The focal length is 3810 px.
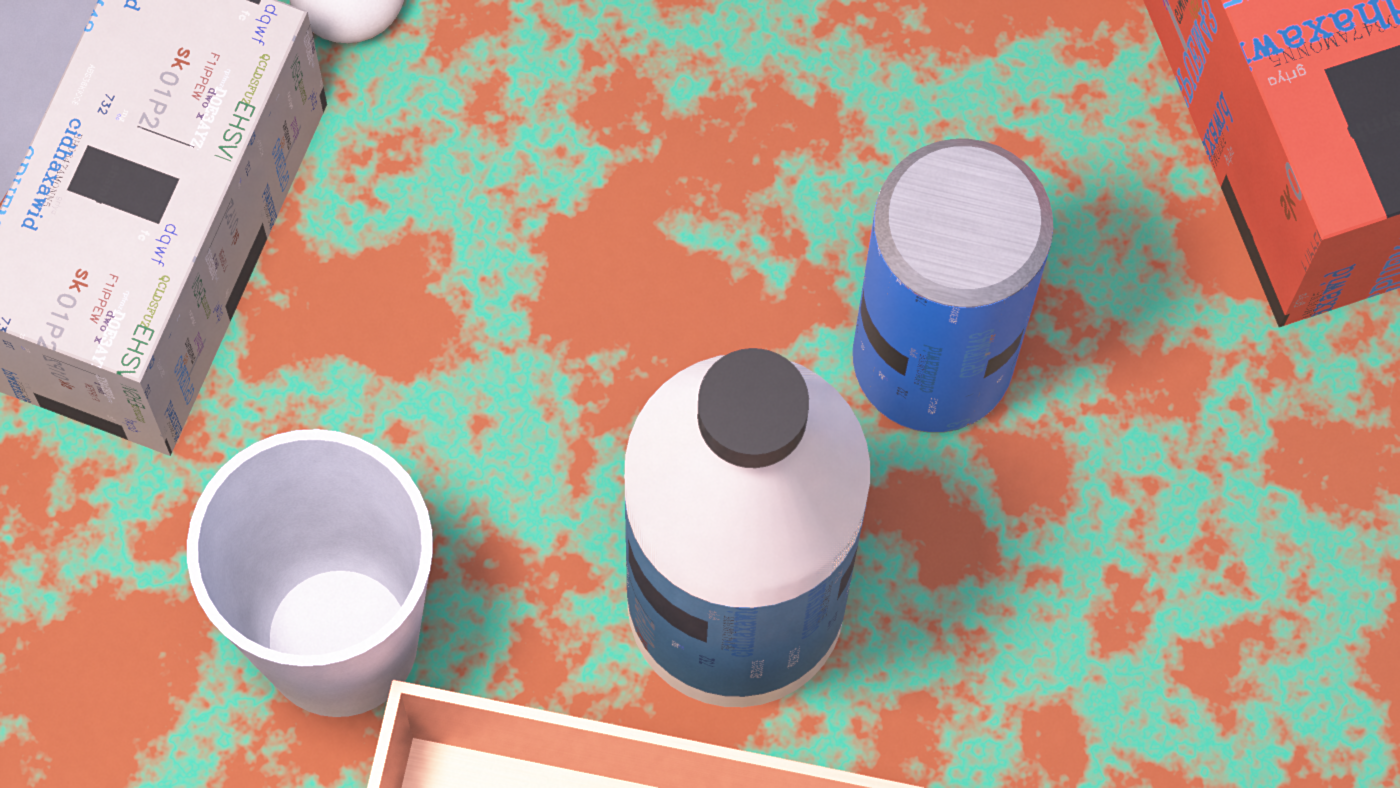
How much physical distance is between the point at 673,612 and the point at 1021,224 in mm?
154

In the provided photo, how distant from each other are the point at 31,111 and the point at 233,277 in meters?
0.780

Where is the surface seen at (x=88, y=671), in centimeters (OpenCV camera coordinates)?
(-19.5, 8.9, 121.5)

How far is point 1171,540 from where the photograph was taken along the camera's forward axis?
123.3 centimetres

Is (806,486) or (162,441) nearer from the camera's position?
(806,486)

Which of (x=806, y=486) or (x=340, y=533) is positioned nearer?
(x=806, y=486)

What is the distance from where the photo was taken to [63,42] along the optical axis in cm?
199.1

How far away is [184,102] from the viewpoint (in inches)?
46.83

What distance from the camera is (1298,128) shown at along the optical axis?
46.64 inches

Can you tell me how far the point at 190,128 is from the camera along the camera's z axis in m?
1.187

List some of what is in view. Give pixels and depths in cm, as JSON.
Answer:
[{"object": "bottle", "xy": [742, 526], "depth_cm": 105.5}, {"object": "can", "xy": [950, 283], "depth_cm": 111.7}]

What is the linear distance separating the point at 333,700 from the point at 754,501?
0.191 meters

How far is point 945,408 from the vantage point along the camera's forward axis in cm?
121.4

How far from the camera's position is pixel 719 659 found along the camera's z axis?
1.156 meters

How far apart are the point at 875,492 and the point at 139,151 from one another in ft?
0.854

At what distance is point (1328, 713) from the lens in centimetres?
121.6

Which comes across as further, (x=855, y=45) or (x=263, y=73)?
(x=855, y=45)

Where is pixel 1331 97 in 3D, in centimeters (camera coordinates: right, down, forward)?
(19.7, -9.2, 118.8)
